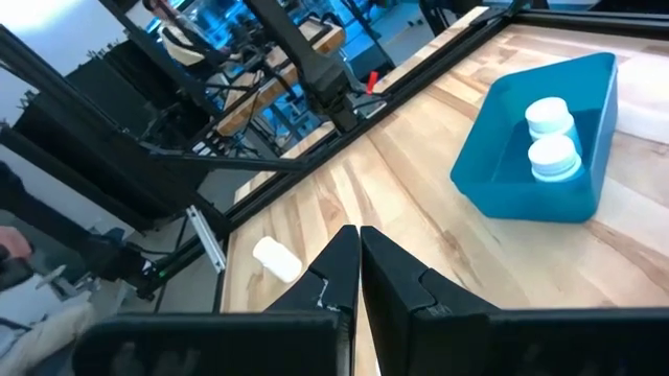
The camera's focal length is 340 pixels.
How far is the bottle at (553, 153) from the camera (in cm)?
31.1
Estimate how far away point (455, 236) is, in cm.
39.5
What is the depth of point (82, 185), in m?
3.326
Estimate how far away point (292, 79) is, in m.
1.630
